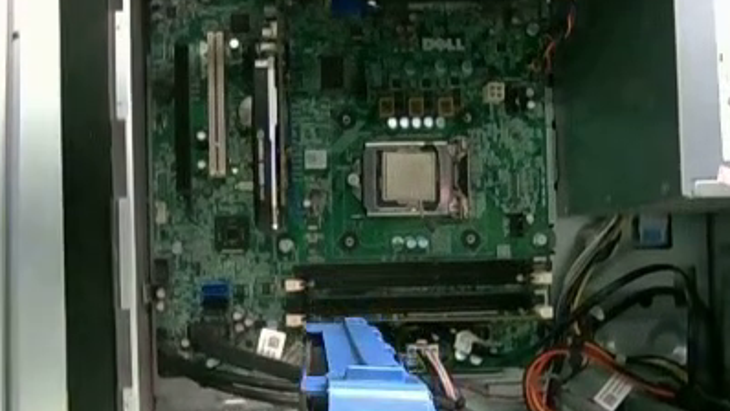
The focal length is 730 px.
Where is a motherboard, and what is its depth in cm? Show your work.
Pixel: (351, 151)
Edge pixels: (151, 164), (549, 164)
Span in the image = 549 - 151 = 398 px
Physical span: about 24.4 cm
Distance from the camera = focal length * physical span / span in the image = 730 * 24.4 / 398 = 44.8 cm
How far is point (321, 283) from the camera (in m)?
0.435
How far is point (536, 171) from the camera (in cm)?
44.9
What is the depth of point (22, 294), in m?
0.454
